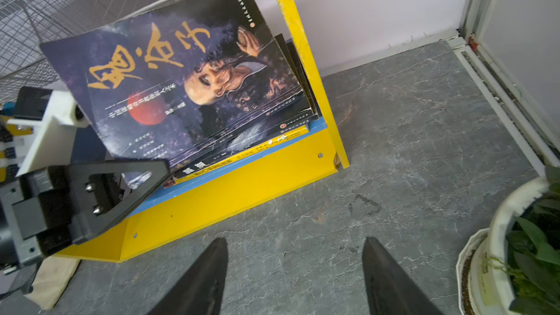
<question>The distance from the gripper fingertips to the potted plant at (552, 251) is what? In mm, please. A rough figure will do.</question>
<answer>Something like 178 mm.</answer>
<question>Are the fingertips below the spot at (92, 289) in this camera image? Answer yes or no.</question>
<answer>No.</answer>
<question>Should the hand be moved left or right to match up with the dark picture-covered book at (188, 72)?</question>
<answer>My answer: left.</answer>
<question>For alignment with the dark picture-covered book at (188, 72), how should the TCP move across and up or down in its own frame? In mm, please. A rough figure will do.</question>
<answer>Move the gripper 106 mm to the left and 32 mm up.</answer>
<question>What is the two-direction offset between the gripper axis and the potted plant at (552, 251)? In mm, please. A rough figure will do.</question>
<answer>In the gripper's own frame, pointing the fingers straight at the potted plant at (552, 251) calls for a shift of 170 mm to the right and 45 mm down.</answer>
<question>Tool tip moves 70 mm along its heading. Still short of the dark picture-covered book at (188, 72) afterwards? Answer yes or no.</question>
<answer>Yes</answer>
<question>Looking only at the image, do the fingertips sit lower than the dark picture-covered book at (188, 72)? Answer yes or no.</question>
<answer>Yes.</answer>
